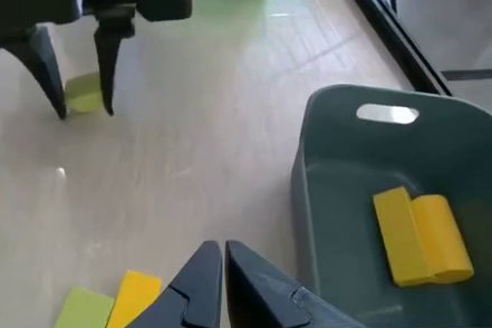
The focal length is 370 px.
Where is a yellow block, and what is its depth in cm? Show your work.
Pixel: (441, 239)
Edge pixels: (431, 195), (453, 281)
Span in pixels = sqrt((453 - 431)^2 + (281 - 195)^2) = 89 px
Real span ≈ 6.4 cm
Distance from the camera = focal length * real span / span in pixels = 370 * 6.4 / 89 = 26.6 cm
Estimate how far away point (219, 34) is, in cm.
39.8
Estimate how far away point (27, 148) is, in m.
0.293
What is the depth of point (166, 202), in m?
0.282
